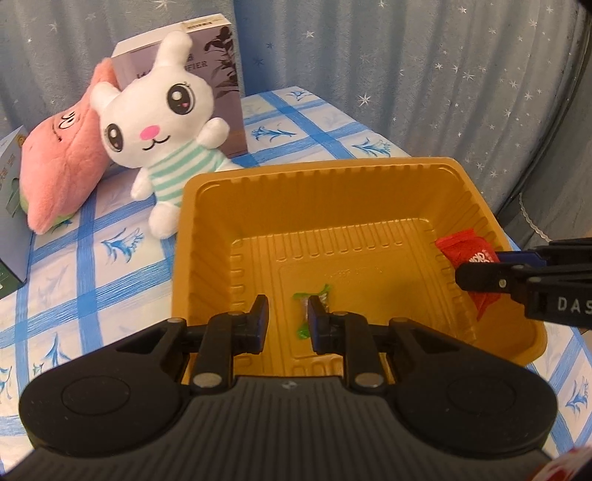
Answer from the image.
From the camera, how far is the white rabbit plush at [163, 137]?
9 in.
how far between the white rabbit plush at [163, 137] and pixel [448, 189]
11 in.
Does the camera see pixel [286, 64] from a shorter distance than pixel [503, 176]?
Yes.
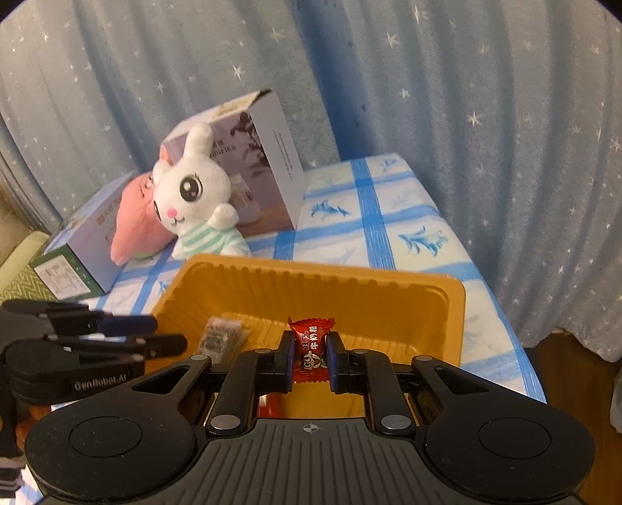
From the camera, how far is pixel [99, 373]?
5 in.
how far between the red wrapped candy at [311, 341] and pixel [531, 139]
20 in.
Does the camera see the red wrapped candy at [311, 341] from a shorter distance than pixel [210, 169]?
Yes.
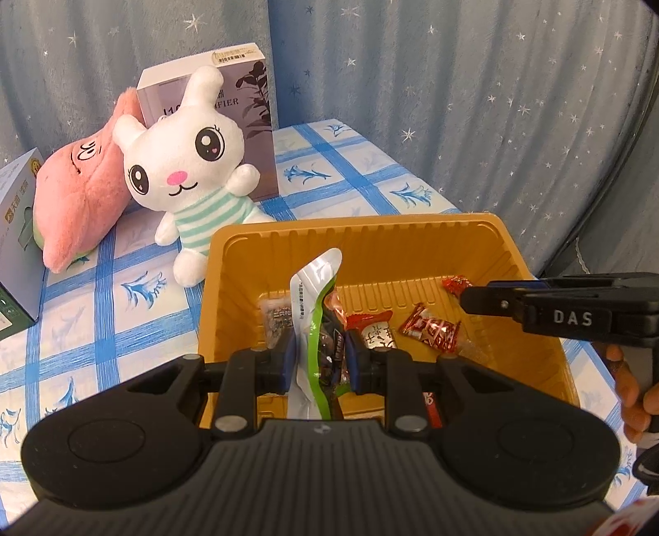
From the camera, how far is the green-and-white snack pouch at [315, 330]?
5 in.
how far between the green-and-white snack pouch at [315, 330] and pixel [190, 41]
18 in.
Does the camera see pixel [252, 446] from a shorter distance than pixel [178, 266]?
Yes.
